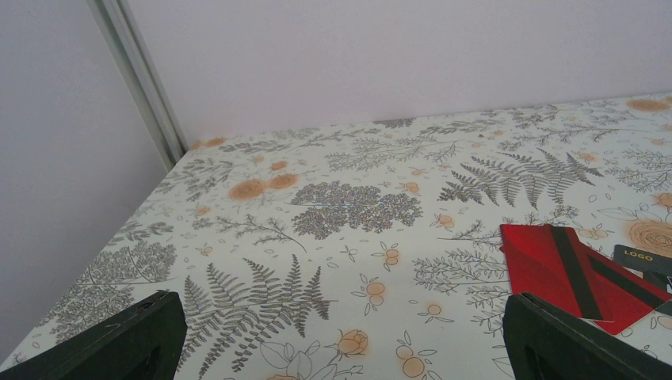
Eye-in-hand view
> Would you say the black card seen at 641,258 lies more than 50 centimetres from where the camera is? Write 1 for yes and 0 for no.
0
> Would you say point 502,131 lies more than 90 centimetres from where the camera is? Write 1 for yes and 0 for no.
0
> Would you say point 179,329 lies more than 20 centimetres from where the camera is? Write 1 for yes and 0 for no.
0
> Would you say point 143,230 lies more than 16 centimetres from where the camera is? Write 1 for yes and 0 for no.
1
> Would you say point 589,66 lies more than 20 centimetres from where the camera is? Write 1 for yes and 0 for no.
1
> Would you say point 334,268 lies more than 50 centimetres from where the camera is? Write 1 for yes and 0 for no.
0
